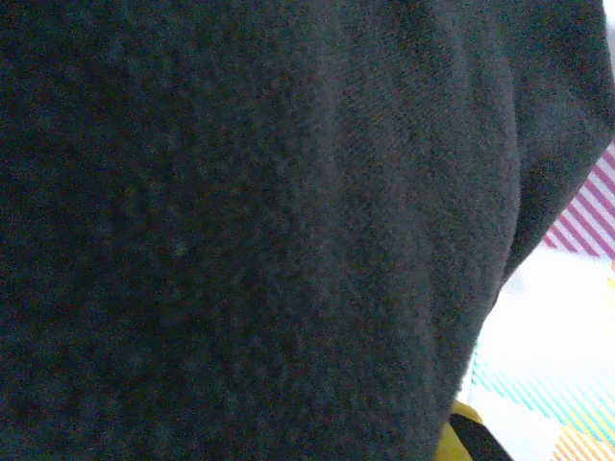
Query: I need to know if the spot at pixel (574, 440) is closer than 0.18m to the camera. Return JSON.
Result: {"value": false}
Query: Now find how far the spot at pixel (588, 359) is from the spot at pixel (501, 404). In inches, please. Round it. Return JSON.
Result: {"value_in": 4}
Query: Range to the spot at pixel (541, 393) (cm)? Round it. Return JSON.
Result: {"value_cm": 33}
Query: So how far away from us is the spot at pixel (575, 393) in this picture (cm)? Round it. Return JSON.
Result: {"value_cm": 31}
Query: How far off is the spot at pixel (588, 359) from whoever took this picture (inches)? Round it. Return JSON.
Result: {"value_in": 12}
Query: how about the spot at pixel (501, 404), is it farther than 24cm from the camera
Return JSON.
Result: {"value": true}
